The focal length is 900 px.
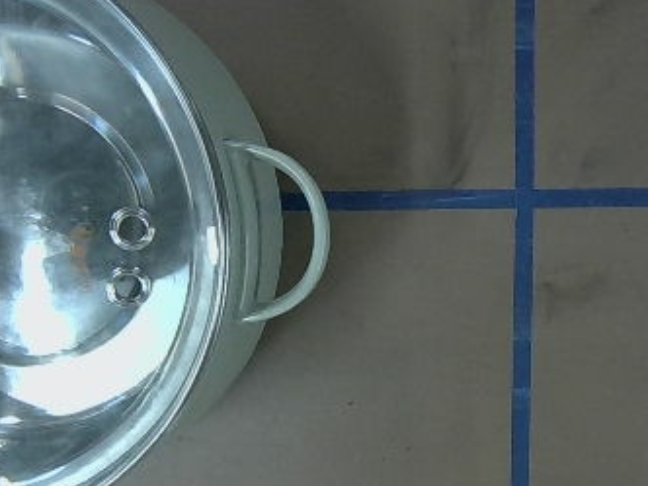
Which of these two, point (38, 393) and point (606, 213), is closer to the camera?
point (38, 393)

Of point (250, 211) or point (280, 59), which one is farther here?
point (280, 59)

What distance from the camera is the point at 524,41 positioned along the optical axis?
460 mm

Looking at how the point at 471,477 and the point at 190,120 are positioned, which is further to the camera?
the point at 471,477

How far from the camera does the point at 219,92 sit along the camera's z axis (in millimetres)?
402

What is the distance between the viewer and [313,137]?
475 millimetres

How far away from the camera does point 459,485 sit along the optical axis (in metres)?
0.481

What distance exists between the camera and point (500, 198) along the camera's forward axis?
0.467m

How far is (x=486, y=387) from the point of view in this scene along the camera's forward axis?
1.559 ft

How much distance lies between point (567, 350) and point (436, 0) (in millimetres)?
194

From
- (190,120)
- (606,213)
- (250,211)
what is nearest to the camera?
(190,120)

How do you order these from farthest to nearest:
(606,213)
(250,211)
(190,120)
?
(606,213), (250,211), (190,120)

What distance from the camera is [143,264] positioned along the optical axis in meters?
0.388

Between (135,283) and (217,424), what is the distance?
0.134m

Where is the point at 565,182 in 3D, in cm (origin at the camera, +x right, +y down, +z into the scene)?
(12.5, -3.2, 46.3)

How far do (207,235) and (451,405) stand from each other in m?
0.190

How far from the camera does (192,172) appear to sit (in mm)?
352

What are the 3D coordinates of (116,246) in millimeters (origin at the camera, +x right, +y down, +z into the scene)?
(-87, 2, 390)

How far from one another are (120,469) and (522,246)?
0.762ft

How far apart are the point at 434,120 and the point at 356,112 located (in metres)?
0.041

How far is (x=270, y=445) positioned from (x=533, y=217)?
18.8 cm

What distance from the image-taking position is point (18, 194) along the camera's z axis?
393 millimetres

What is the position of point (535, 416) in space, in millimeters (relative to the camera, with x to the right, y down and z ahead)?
(114, 93, 473)
